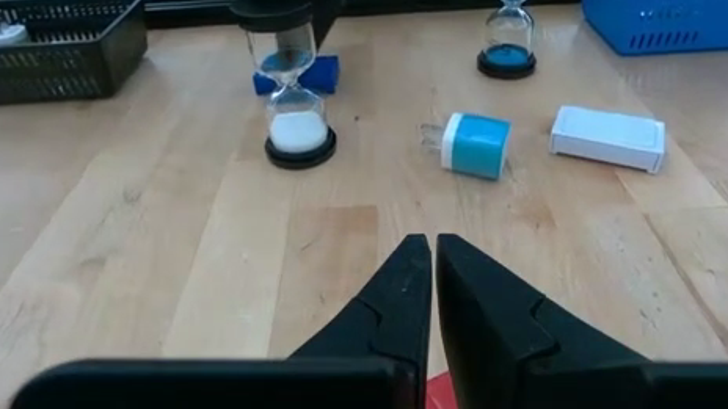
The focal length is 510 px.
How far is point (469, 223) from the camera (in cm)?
26.8
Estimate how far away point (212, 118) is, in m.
0.369
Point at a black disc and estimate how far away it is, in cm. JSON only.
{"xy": [294, 162], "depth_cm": 31.2}
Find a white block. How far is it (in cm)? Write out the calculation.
Pixel: (601, 135)
Edge pixels: (554, 125), (664, 148)
Size in pixels = √((664 - 554)² + (148 - 125)²) = 112 px
Physical size ≈ 6.1 cm
Distance from the camera = focal length · physical size / size in pixels = 510 · 6.1 / 112 = 27.8 cm
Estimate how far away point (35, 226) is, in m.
0.286
